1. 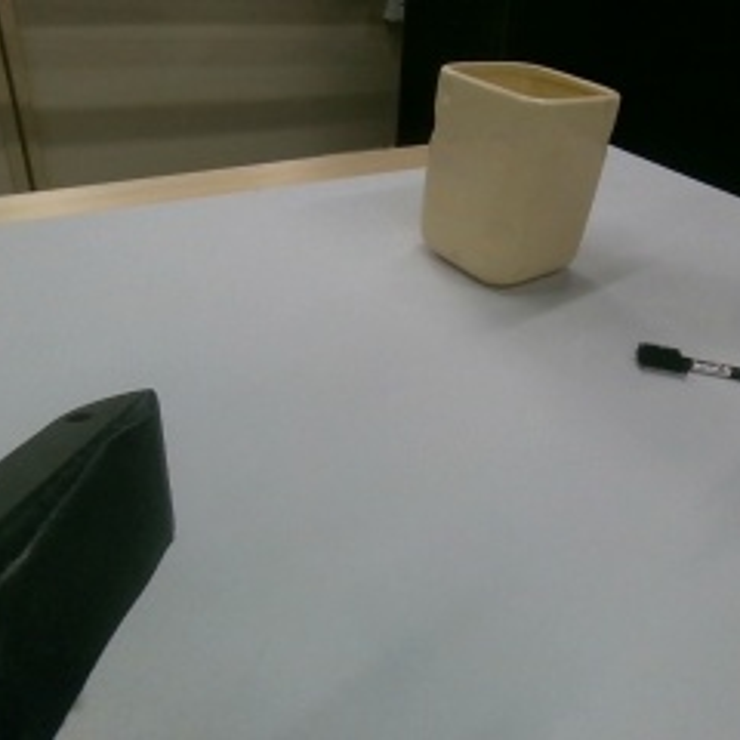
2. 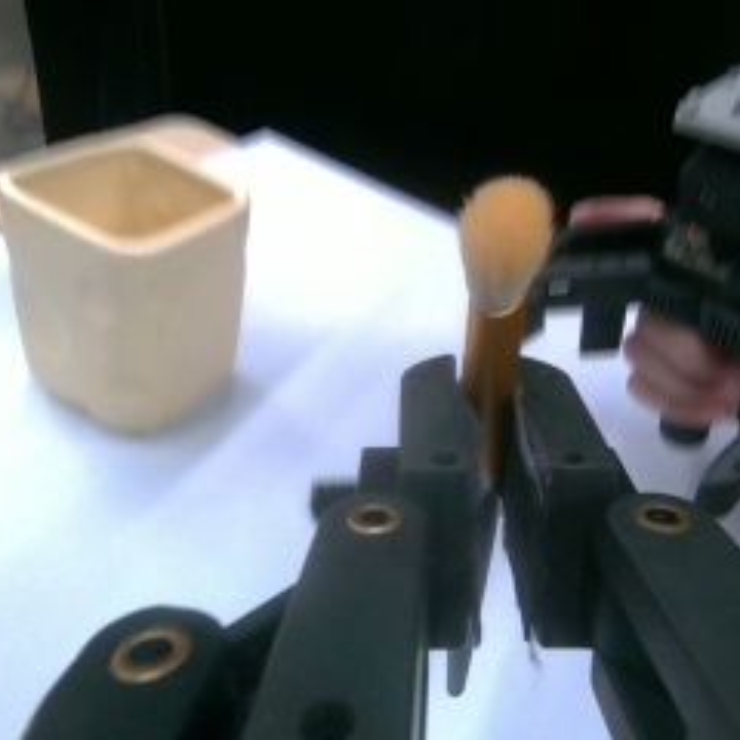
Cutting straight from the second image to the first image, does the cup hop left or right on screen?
Right
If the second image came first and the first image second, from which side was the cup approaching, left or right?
Left
